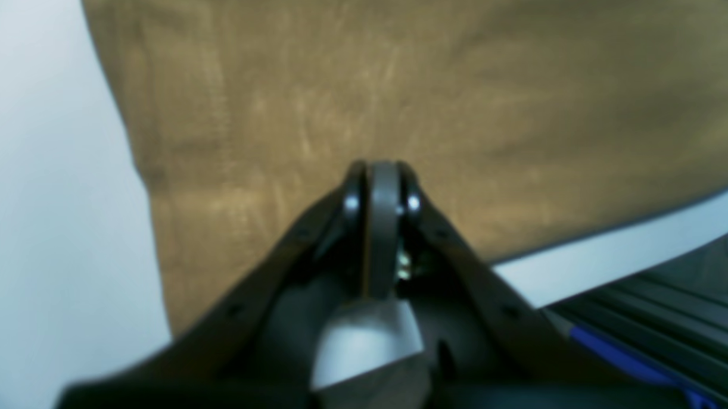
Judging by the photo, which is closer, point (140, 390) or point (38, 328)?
point (140, 390)

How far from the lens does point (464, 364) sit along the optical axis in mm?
67

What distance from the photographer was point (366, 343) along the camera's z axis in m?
0.134

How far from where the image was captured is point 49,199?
11.2 centimetres

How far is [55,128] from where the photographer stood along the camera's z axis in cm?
10.9

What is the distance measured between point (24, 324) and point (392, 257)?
13.5cm

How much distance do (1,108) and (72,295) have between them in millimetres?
66

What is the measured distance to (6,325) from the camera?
117 mm

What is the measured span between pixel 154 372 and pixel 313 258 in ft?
0.133

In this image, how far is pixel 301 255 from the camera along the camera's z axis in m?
0.081

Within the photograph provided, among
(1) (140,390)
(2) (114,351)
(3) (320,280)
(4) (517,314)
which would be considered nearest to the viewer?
(1) (140,390)

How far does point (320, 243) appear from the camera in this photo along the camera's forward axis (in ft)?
0.287

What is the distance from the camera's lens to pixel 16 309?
0.382 ft

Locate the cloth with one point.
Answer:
[463, 82]

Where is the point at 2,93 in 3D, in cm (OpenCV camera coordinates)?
(-11.5, -3.5, 10.5)

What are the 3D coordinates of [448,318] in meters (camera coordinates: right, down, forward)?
(0.020, 0.027, 0.076)

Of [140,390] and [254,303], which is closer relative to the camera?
[140,390]

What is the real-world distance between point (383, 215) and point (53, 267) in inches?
4.68
